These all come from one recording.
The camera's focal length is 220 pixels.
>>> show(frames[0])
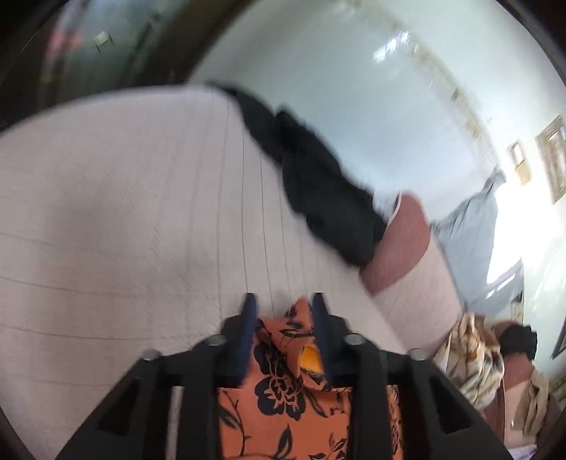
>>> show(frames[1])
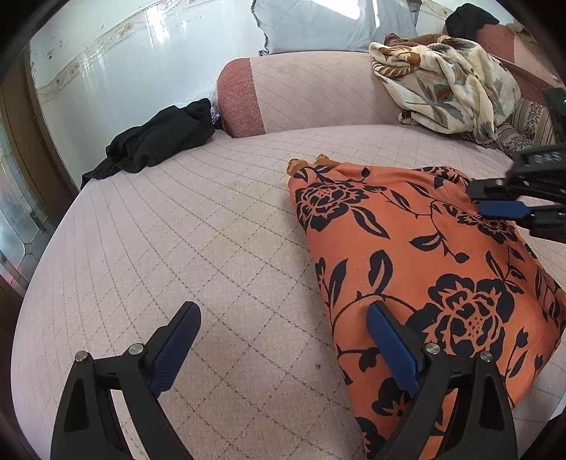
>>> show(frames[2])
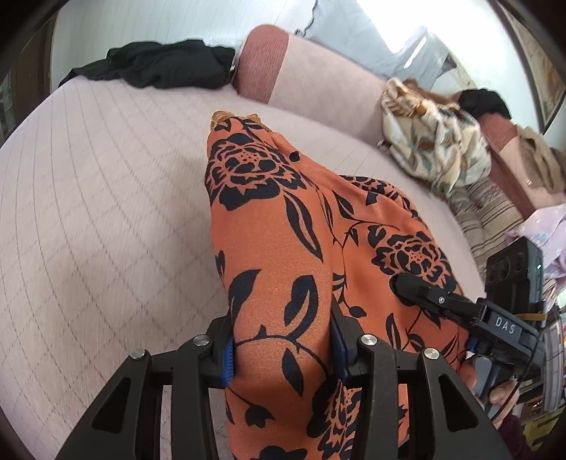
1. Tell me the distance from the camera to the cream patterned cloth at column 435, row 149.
About 462 millimeters
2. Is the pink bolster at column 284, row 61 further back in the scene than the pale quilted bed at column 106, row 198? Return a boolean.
True
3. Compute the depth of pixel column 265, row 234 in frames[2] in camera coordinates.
About 88 millimeters
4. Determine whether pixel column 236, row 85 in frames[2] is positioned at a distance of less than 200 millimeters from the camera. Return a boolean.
False
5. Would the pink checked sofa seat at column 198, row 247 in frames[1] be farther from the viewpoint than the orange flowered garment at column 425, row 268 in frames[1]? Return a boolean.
True
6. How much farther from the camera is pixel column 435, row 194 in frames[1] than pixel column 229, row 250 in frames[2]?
83 millimeters
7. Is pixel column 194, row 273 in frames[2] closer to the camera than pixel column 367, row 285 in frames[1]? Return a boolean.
False
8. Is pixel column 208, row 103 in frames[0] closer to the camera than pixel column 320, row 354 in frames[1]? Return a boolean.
False
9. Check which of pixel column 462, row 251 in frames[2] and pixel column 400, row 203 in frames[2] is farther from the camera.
Pixel column 462, row 251 in frames[2]
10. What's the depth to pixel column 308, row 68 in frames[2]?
About 402 millimeters
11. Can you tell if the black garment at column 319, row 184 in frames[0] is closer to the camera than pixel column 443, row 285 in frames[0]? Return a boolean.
True
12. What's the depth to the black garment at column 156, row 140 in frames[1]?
About 355 millimeters
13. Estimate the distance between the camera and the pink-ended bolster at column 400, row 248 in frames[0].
About 454 millimeters
